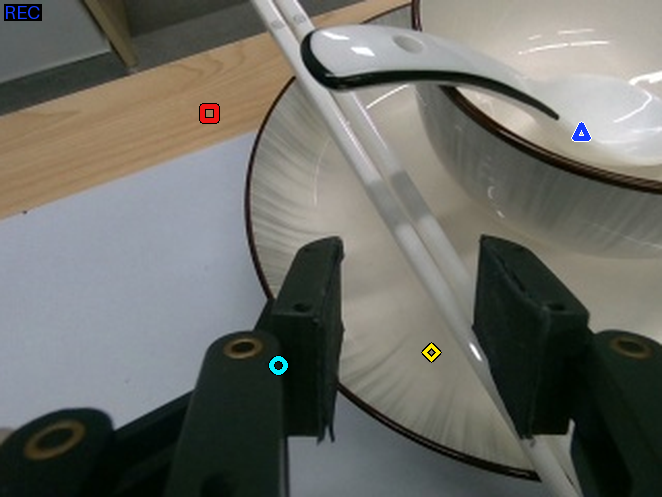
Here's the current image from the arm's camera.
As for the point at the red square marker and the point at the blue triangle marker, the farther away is the point at the red square marker.
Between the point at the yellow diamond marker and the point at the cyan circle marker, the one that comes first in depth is the point at the cyan circle marker.
